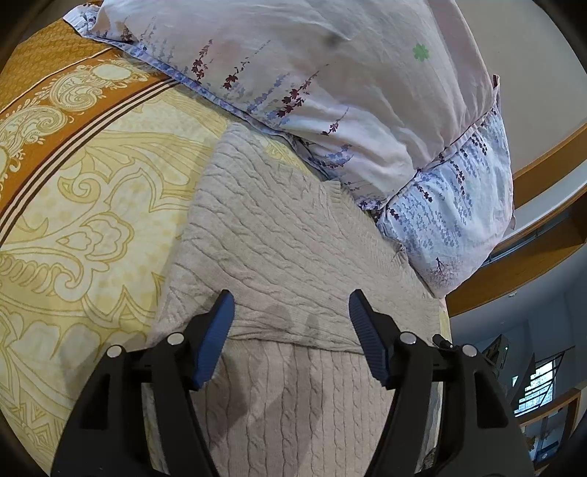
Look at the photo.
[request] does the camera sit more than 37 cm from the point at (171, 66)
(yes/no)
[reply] No
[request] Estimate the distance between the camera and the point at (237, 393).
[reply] Approx. 9.7 cm
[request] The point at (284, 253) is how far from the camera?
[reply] Approx. 17.1 cm
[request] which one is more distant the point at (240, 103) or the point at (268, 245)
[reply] The point at (240, 103)
